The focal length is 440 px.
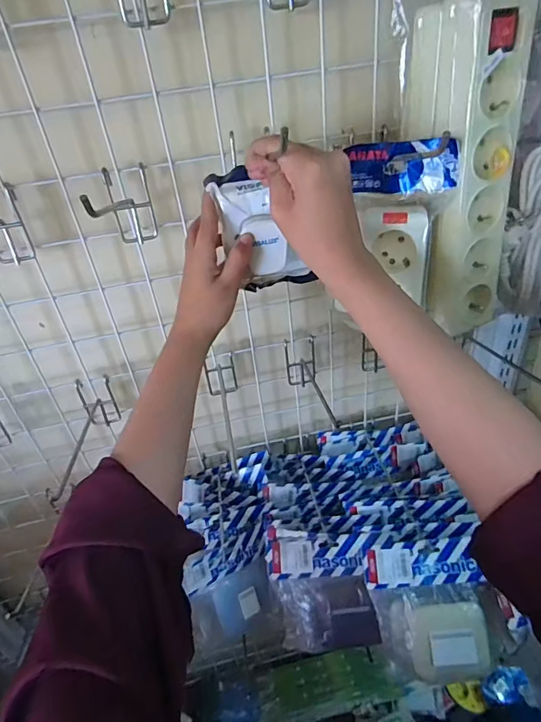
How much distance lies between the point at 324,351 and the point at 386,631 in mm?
347

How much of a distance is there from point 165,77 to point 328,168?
22.7 cm

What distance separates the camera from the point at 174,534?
11.40 inches

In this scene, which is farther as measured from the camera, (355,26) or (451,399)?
(355,26)

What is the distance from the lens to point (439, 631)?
476 millimetres

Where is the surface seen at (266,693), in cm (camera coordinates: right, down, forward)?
(-1.1, 81.5, 108.3)

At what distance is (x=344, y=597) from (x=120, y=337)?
1.339 ft

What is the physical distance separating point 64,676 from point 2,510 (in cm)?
57.8

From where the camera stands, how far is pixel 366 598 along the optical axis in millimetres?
509

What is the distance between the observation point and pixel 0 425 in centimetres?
57.4

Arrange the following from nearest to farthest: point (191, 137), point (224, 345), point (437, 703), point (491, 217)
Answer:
point (491, 217) < point (191, 137) < point (224, 345) < point (437, 703)

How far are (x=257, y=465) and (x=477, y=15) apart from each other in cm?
55.5

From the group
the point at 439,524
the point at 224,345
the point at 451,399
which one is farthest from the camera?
the point at 224,345

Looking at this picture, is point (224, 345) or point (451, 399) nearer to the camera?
point (451, 399)

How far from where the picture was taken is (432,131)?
0.373 m

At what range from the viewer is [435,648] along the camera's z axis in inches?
18.65

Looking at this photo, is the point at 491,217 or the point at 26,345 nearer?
the point at 491,217

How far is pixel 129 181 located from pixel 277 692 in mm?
1189

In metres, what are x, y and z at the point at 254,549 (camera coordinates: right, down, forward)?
(-0.020, 0.244, 0.573)

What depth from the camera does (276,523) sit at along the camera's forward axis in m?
0.575

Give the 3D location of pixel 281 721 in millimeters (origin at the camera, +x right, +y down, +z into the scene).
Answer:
(26, 861, 1056)

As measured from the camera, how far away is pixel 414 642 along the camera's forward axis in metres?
0.478

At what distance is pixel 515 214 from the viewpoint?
0.410m
